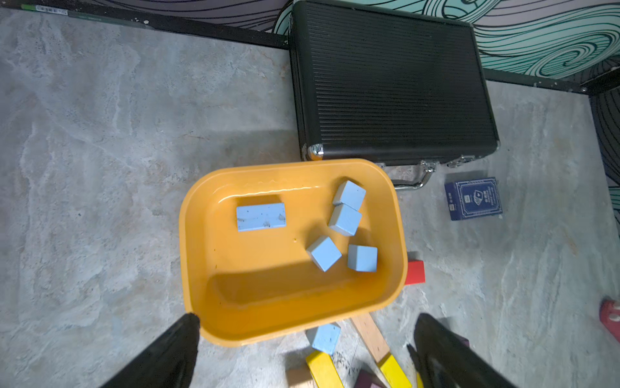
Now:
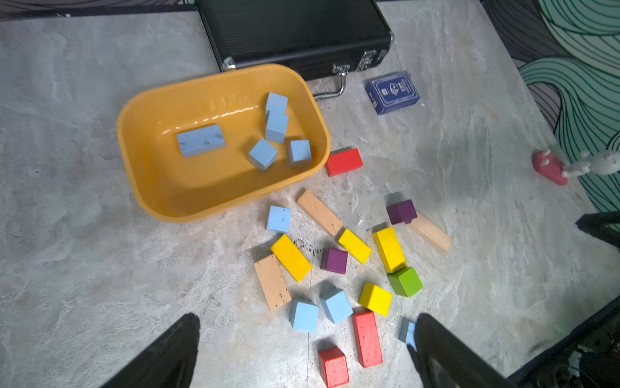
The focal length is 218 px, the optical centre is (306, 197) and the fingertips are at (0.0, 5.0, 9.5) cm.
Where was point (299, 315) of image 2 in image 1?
out of view
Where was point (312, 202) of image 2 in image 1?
[362, 318]
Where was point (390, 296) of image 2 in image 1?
out of view
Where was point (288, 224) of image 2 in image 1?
[334, 345]
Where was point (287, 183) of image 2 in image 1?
[350, 317]
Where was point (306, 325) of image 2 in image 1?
out of view
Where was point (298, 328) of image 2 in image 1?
out of view
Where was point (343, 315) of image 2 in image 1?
out of view
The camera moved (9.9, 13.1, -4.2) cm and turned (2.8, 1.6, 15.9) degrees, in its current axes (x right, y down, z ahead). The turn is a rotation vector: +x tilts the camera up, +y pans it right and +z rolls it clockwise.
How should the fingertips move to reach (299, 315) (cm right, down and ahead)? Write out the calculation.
In image 1: out of view, so can't triangulate
Depth by eye ≈ 27.4 cm
Right of the camera ≈ -0.8 cm
Down from the camera ≈ 13.9 cm
Offset = (right, down, depth) − fingertips = (-0.8, 13.9, 27.4) − (0.0, 5.0, 9.5) = (-0.8, 8.9, 17.9) cm
Is that point where the fingertips would close? no
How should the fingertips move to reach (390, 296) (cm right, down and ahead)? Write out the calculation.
In image 1: out of view, so can't triangulate
Depth by eye ≈ 30.3 cm
Right of the camera ≈ 11.8 cm
Down from the camera ≈ 13.0 cm
Offset = (right, down, depth) − fingertips = (11.8, 13.0, 30.3) − (0.0, 5.0, 9.5) = (11.8, 8.0, 20.8) cm
Is that point where the fingertips would close? no
